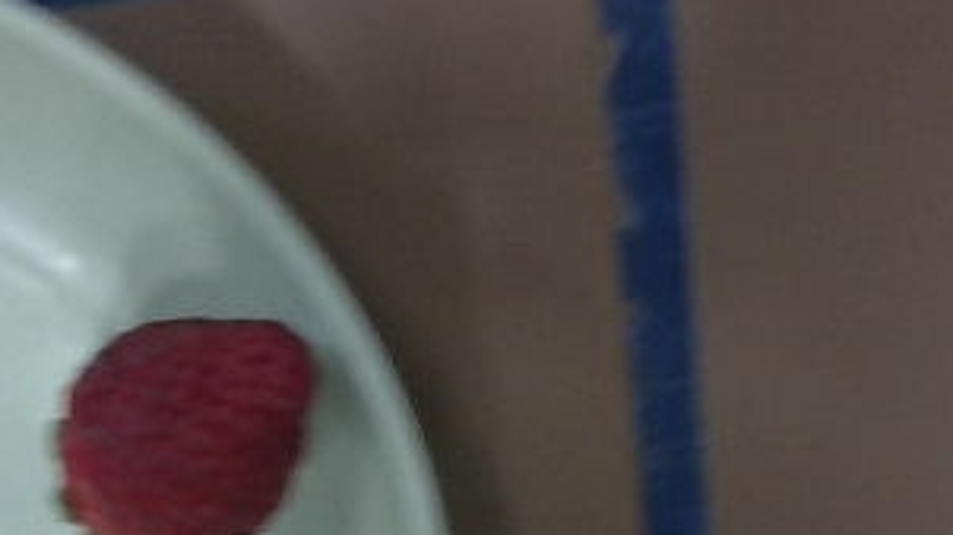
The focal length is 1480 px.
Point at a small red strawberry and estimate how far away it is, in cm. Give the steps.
Location: (182, 432)
Opposite edges: (58, 431), (301, 441)
Span in the image = √((301 − 58)² + (441 − 431)²) = 243 px
Actual span ≈ 3.0 cm
Depth = focal length × actual span / span in the image = 1480 × 3.0 / 243 = 18.3 cm
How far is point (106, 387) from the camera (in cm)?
18.3
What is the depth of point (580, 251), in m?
0.202
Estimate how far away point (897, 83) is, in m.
0.193
